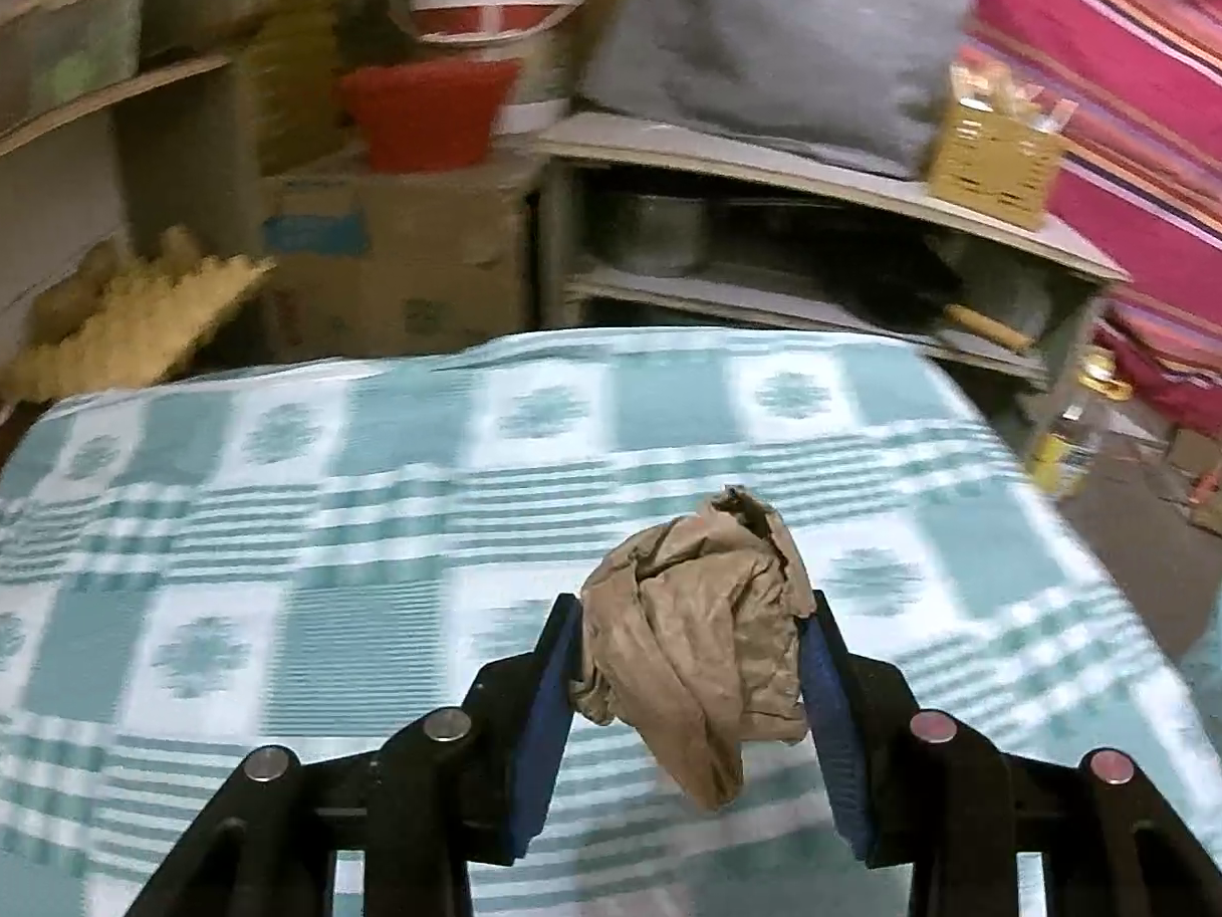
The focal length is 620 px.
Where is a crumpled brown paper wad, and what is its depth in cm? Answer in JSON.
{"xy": [698, 653], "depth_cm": 10.1}
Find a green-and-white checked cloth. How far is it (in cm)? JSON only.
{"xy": [286, 522], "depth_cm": 26.5}
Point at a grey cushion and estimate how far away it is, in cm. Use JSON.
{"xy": [768, 20], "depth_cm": 61.0}
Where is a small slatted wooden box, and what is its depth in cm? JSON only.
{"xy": [994, 156], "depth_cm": 62.6}
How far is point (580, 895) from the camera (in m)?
0.17
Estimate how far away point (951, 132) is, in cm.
62.4
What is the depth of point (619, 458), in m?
0.33
